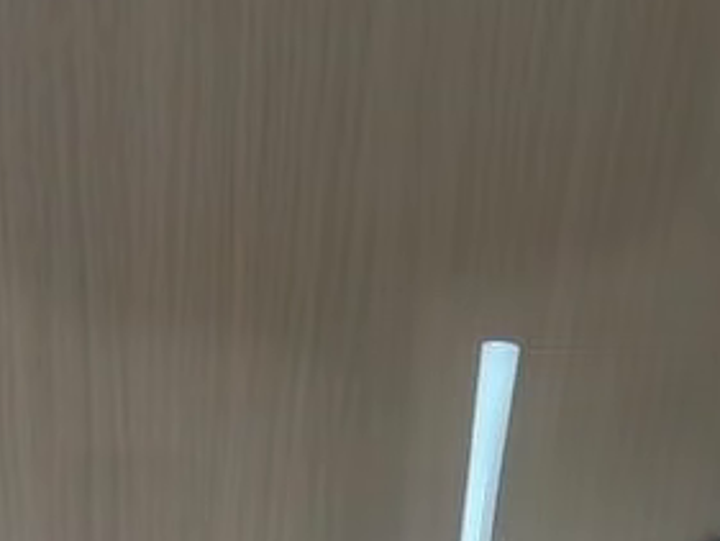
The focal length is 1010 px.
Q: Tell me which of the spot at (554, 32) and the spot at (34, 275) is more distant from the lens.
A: The spot at (554, 32) is farther.
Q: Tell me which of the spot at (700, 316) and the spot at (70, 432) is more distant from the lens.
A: The spot at (700, 316) is farther.
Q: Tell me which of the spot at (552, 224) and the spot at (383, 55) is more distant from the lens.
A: The spot at (552, 224) is farther.
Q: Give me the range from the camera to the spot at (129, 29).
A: Depth: 37.1 centimeters.
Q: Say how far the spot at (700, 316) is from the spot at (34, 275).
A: Looks like 36.1 centimeters.
